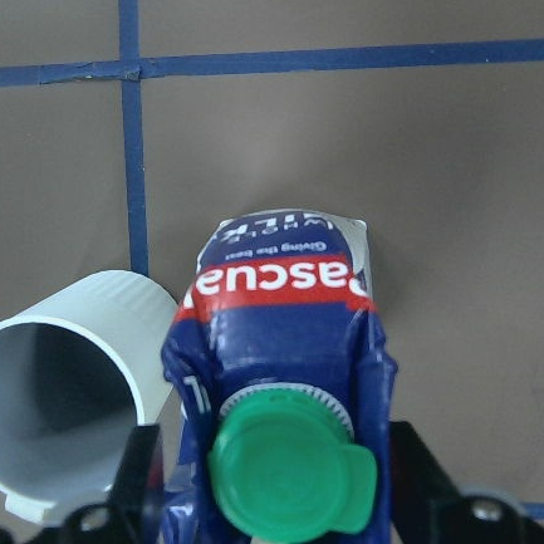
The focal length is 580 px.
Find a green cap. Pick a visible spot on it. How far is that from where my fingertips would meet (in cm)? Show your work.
Where the fingertips would meet: at (271, 457), depth: about 16.0 cm
Green cap: at (293, 481), depth: about 11.9 cm
Forward = object depth - fingertip depth = 11.9 - 16.0 = -4.1 cm
Right of the fingertips: about 0.2 cm
Down from the fingertips: about -1.0 cm
Total distance = sqrt(forward^2 + right^2 + down^2) = sqrt((-4.1)^2 + 0.2^2 + (-1.0)^2) = 4.2 cm
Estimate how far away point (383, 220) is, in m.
0.293
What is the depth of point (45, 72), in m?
0.303
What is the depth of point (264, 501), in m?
0.120
